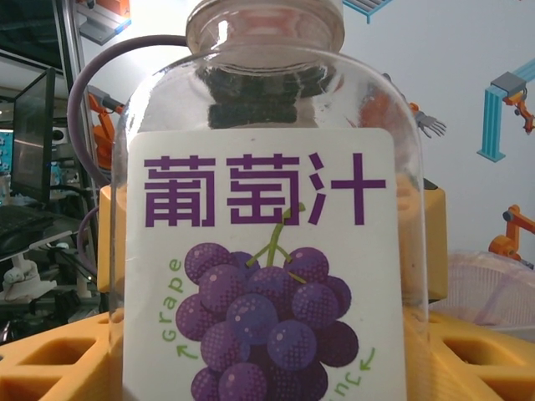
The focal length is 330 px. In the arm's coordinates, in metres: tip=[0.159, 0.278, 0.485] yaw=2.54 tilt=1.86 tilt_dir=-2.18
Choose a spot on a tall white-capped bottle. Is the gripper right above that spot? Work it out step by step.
Tall white-capped bottle: at (268, 251)
Going straight down, the gripper lands at: (270, 319)
Gap right in the picture ≈ 0.000 m
Gap up in the picture ≈ -0.027 m (as if seen from straight overhead; perspective puts the point's pixel above the landing spot)
Picture right, in the arm's axes = (cos(yaw), sin(yaw)) = (cos(2.54), sin(2.54)) = (-0.824, 0.566)
Picture up, in the arm's axes = (-sin(yaw), cos(yaw)) = (-0.566, -0.824)
Move = gap right · picture right + gap up · picture up = 0.000 · (-0.824, 0.566) + (-0.027) · (-0.566, -0.824) = (0.015, 0.022) m
Target = tip + move = (0.159, 0.278) + (0.015, 0.022) = (0.174, 0.300) m
Length of the move = √(0.015² + 0.022²) = 0.027 m
Lined up (within 0.02 m)? 0.027 ≥ 0.02, so no
